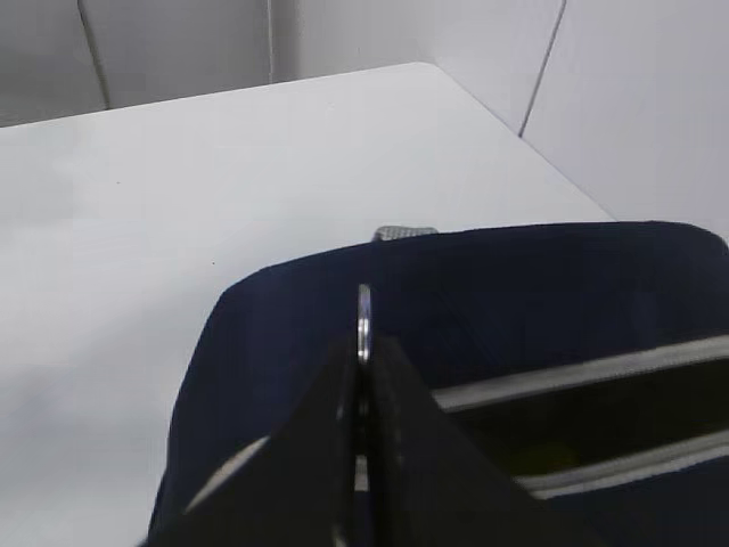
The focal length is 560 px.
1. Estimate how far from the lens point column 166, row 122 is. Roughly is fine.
Roughly 63 centimeters.
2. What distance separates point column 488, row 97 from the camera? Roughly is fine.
I'd say 69 centimeters.
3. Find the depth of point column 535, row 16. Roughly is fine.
I'd say 58 centimeters.
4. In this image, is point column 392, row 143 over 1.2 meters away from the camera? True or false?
false
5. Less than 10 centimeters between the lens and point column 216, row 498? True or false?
true
